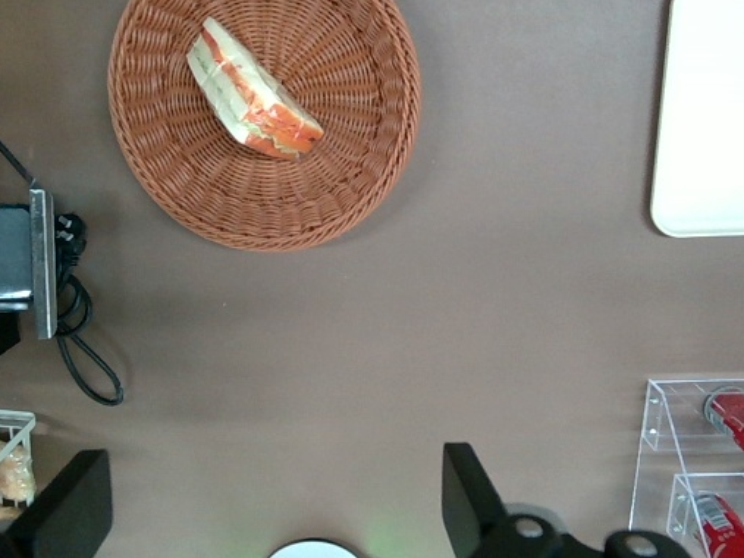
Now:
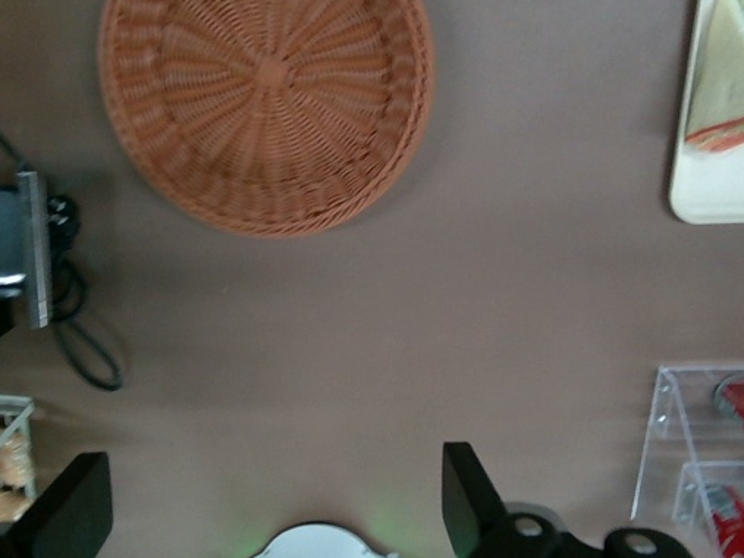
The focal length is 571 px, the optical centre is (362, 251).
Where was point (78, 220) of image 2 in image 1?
[84, 238]
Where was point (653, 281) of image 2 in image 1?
[639, 294]
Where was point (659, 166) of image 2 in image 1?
[640, 183]
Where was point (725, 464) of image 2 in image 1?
[716, 475]
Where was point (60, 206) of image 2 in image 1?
[68, 223]
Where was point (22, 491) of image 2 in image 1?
[23, 504]
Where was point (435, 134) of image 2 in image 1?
[424, 153]
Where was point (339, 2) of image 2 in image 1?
[333, 30]
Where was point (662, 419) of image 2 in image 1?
[653, 432]
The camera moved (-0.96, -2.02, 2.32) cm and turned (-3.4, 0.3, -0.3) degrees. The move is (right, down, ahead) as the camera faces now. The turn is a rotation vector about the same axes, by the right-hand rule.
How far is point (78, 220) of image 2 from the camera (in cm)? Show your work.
Match in image 1: (84, 238)
Lens distortion: small
Corrected for the turn = (84, 238) rotated by (3.4, -0.3, 0.3) degrees = (80, 202)
Disparity in y = 202 − 220 = -18 px
Pixels from centre = 202 − 251 = -49 px
Depth = (focal length × move down − pixels from centre × move ahead) ÷ disparity = (571 × (-2.02) − (-49) × 2.32) ÷ (-18) = (-1153.42 − (-113.68)) ÷ (-18) = -1039.74 ÷ (-18) = 57.8 cm
